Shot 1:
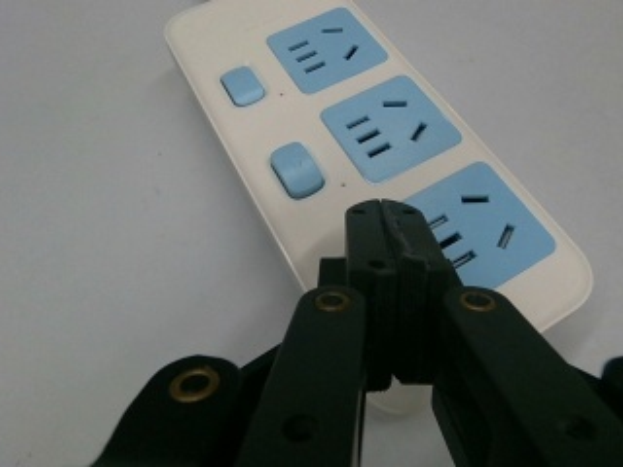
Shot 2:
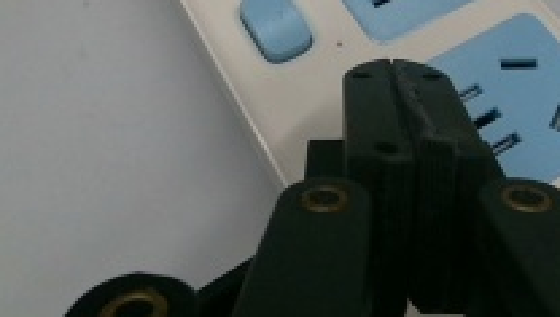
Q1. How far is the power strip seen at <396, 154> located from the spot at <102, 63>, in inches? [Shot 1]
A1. 6.0 in

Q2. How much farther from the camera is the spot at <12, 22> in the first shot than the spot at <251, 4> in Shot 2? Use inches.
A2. 3.6 in

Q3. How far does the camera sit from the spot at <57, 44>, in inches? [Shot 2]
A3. 6.7 in

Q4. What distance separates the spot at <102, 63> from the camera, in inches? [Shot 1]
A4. 7.9 in

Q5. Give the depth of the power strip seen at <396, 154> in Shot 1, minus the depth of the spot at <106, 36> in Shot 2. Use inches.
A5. -1.6 in

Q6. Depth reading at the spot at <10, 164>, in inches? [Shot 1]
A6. 7.1 in

